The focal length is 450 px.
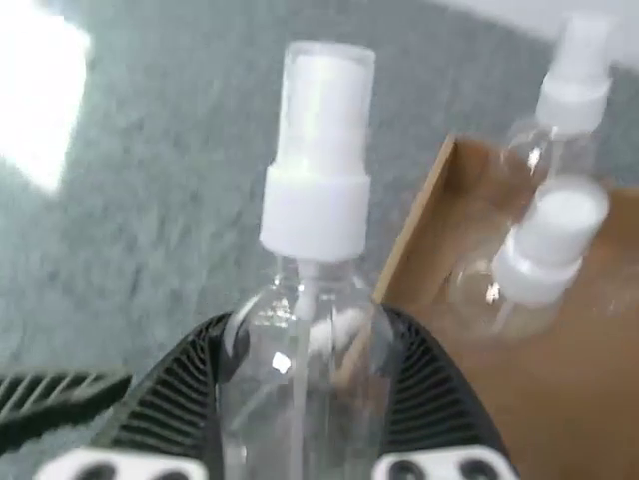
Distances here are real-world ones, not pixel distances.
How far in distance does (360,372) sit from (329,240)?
0.109 feet

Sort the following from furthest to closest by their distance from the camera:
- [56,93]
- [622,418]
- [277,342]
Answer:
[56,93] → [622,418] → [277,342]

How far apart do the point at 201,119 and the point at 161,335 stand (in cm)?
16.5

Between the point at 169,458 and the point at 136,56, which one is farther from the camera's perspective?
the point at 136,56

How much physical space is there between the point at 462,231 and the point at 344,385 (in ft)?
0.727

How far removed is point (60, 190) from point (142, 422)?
283 mm

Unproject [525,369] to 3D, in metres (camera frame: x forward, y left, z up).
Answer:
(0.261, -0.114, -0.074)

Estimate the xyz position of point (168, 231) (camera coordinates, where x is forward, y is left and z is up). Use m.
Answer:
(0.294, 0.104, 0.006)

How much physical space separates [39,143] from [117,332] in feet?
0.574

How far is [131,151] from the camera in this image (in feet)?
1.067

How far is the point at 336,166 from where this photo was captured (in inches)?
4.30

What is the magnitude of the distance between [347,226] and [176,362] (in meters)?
0.053

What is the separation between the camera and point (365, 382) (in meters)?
0.109

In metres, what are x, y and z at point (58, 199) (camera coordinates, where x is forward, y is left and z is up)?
(0.310, 0.185, 0.028)

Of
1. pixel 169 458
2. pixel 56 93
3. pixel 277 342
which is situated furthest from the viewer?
pixel 56 93

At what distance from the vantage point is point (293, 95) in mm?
107

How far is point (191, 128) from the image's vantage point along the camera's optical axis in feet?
1.096

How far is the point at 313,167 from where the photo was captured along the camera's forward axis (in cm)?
10.9

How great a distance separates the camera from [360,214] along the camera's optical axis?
4.66 inches

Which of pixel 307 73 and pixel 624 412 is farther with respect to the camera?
pixel 624 412

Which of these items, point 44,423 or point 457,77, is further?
point 457,77

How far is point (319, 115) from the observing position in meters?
0.105

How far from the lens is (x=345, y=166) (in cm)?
11.0
